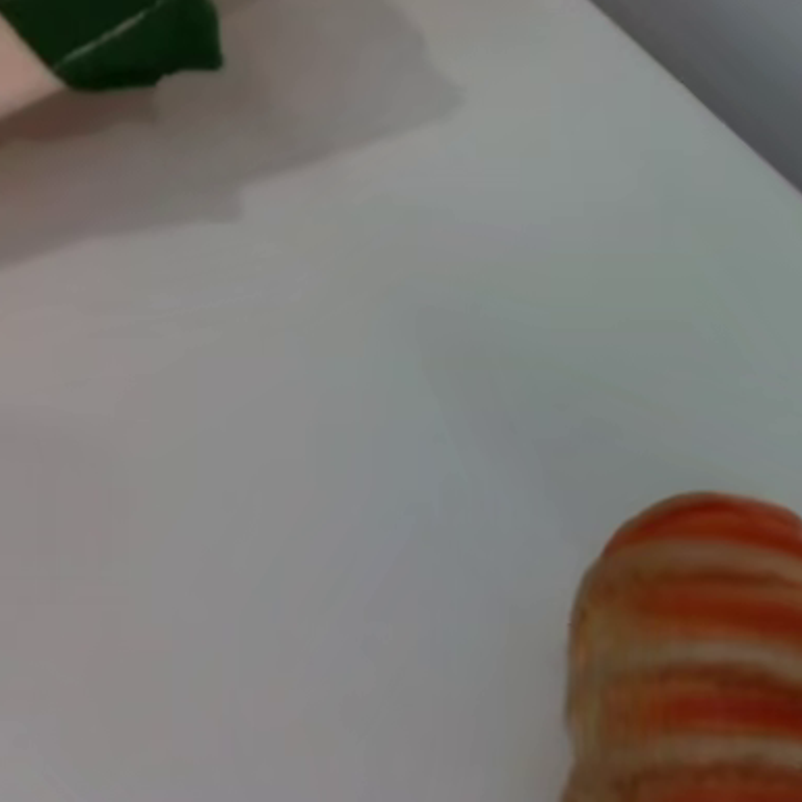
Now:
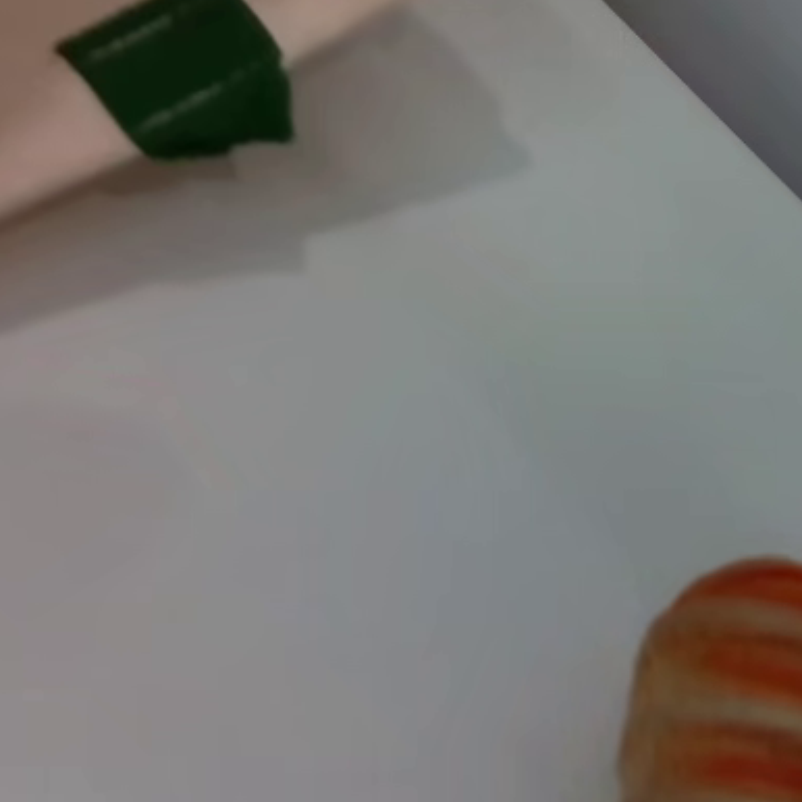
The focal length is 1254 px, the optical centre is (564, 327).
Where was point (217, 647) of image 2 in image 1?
[168, 591]
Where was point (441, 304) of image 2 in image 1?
[381, 244]
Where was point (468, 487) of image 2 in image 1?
[417, 424]
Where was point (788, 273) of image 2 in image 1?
[729, 203]
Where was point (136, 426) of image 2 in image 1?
[72, 376]
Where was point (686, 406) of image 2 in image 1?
[633, 337]
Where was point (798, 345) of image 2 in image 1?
[742, 274]
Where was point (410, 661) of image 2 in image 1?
[366, 597]
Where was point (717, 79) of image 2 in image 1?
[650, 18]
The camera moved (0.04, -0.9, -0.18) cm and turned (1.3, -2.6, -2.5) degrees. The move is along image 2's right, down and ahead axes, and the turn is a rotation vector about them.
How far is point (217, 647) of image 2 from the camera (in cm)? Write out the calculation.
In image 1: (168, 591)
Lens distortion: small
With the camera's turn undone = (168, 591) rotated by (-1.3, 2.6, 2.5) degrees = (216, 601)
Disparity in y = 601 - 647 = -46 px
Pixels from centre = 601 - 327 = 274 px
Depth = (focal length * move down - pixels from centre * move ahead) / disparity = (1254 * (-0.9) - 274 * (-0.18)) / (-46) = (-1128.6 - (-49.32)) / (-46) = -1079.28 / (-46) = 23.5 cm
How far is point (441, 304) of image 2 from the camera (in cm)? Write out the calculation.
In image 1: (381, 244)
Lens distortion: small
With the camera's turn undone = (381, 244) rotated by (-1.3, 2.6, 2.5) degrees = (442, 266)
Disparity in y = 266 - 304 = -38 px
Pixels from centre = 266 - 327 = -61 px
Depth = (focal length * move down - pixels from centre * move ahead) / disparity = (1254 * (-0.9) - (-61) * (-0.18)) / (-38) = (-1128.6 - 10.98) / (-38) = -1139.58 / (-38) = 30.0 cm
